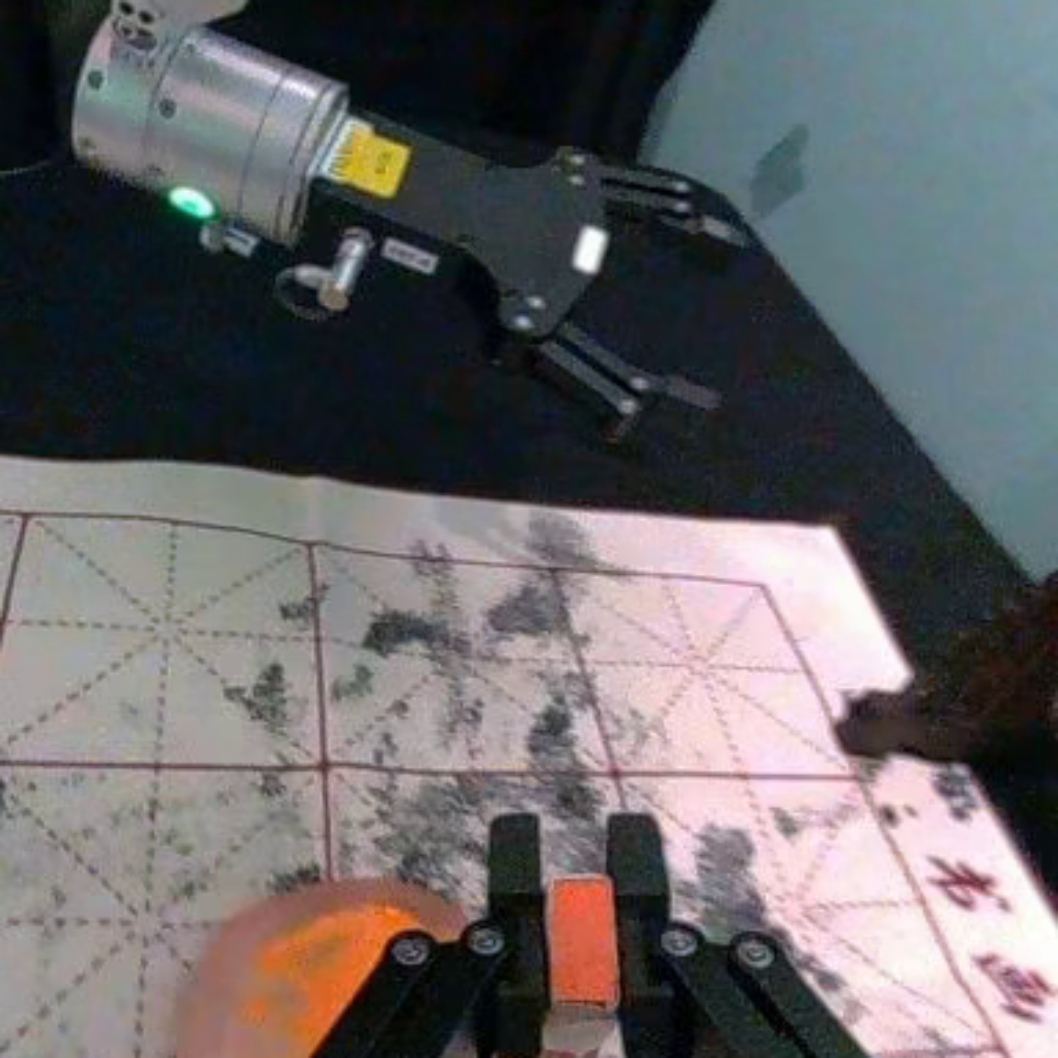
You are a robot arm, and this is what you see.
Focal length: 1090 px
1. Work out how far the block is from the camera's viewpoint. Give it in cm. Round it.
14 cm
